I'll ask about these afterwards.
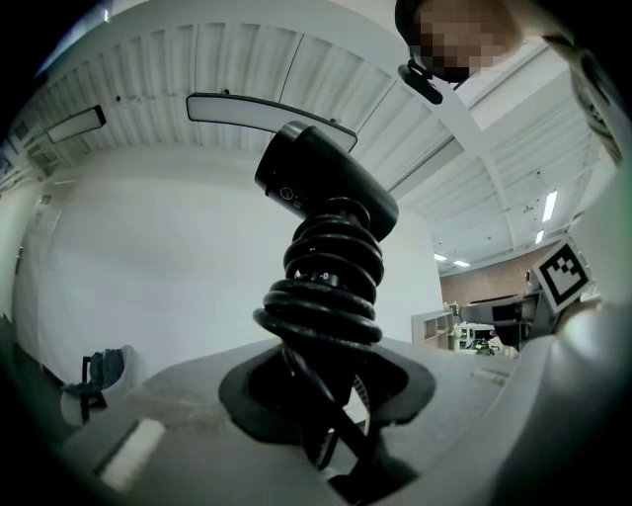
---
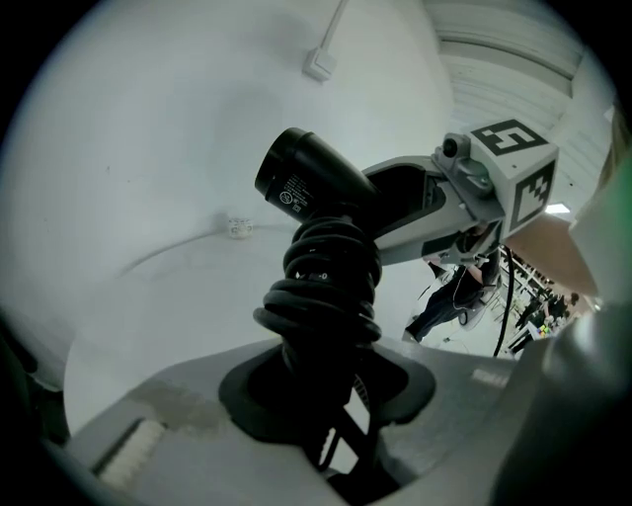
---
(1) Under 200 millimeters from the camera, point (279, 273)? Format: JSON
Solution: {"result": false}
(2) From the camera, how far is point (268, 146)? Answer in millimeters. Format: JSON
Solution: {"result_mm": 368}
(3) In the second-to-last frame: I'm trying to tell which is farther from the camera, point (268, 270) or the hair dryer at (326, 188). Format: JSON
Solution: {"result": "point (268, 270)"}
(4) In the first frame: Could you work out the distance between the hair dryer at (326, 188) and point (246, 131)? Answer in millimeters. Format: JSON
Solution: {"result_mm": 1523}
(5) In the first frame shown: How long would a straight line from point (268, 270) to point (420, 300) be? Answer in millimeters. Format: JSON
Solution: {"result_mm": 1698}
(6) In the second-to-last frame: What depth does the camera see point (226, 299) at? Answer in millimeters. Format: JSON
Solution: {"result_mm": 812}
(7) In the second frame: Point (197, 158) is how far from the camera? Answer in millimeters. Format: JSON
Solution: {"result_mm": 268}
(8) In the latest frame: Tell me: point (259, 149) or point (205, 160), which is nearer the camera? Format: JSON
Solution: {"result": "point (205, 160)"}
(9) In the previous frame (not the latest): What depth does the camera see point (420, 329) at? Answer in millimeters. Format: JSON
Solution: {"result_mm": 1289}
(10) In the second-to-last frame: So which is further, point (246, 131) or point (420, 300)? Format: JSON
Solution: {"result": "point (420, 300)"}
